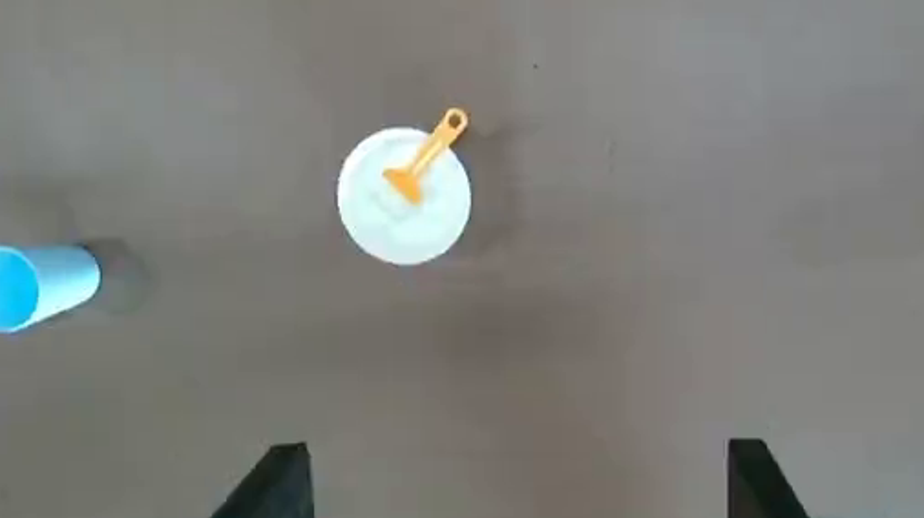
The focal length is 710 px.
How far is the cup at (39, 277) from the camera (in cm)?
64.3
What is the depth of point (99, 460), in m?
0.724
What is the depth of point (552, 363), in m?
0.671
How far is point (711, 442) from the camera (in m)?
0.664
